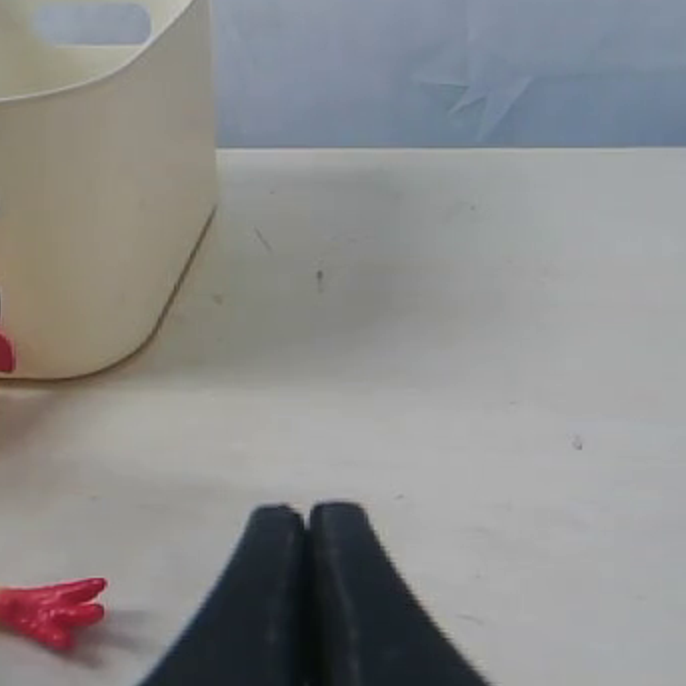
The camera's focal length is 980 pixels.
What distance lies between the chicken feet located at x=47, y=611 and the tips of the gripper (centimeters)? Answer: 23.9cm
